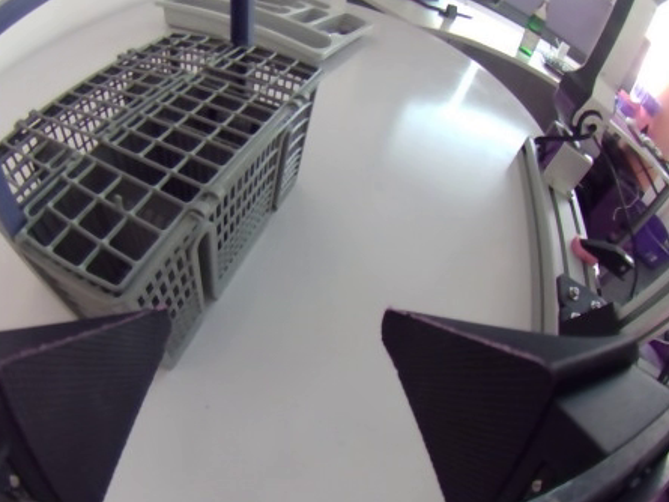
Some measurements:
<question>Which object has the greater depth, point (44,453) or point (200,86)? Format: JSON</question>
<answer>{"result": "point (200,86)"}</answer>
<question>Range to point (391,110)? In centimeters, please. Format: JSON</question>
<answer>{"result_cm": 45.3}</answer>
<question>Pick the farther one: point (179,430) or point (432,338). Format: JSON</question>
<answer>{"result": "point (179,430)"}</answer>
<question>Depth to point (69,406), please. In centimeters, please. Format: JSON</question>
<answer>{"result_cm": 4.4}</answer>
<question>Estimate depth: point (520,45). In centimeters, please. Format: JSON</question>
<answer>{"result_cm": 113.0}</answer>
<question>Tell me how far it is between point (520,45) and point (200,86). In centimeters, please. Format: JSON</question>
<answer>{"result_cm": 153.2}</answer>
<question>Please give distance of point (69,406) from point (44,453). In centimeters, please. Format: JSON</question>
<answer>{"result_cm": 1.2}</answer>
